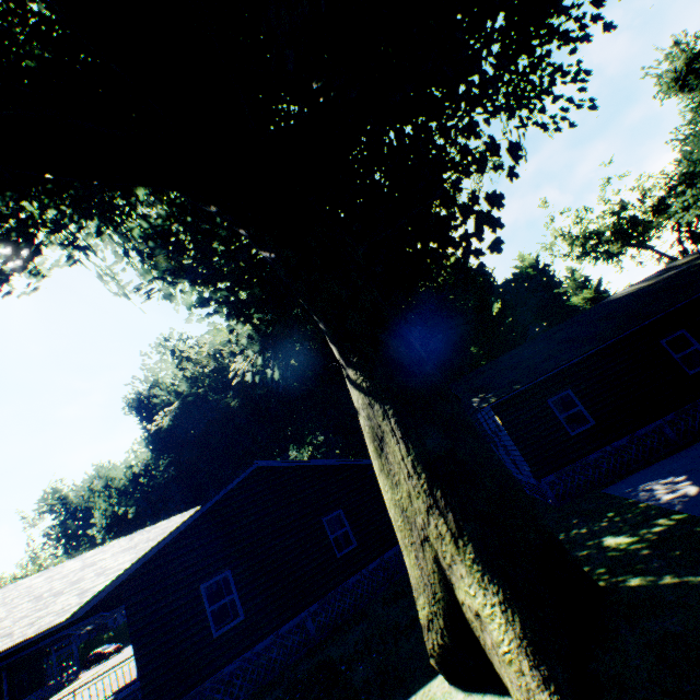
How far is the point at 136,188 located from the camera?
1834 cm

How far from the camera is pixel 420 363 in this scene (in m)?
8.10

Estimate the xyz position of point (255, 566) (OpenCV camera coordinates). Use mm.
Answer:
(-3484, 7956, 12891)

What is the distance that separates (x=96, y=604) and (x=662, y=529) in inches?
612

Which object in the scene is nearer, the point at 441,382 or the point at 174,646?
the point at 441,382

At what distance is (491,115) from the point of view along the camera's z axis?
1041cm

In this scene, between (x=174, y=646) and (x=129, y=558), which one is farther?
(x=129, y=558)

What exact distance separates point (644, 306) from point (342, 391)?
17960mm

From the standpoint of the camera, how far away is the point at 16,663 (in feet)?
125

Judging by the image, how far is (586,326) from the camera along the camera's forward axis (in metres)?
16.7

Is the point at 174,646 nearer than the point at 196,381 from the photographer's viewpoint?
Yes

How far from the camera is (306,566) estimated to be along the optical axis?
13.7m

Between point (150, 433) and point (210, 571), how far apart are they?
17.0 meters

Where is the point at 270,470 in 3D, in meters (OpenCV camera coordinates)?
(-3.40, 5.18, 15.01)

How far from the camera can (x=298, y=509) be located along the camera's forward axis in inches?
577

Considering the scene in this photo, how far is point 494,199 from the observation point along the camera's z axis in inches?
710

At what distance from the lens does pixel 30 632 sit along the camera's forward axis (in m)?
9.42

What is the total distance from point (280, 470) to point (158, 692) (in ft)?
24.1

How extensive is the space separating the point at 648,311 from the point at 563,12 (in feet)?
39.1

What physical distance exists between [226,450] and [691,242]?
6300cm

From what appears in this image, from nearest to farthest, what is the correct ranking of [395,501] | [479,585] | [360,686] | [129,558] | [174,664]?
1. [479,585]
2. [395,501]
3. [360,686]
4. [174,664]
5. [129,558]

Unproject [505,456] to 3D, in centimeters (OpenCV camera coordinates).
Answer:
(791, 541, 1777)

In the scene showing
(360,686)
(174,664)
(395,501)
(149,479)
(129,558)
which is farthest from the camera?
(149,479)
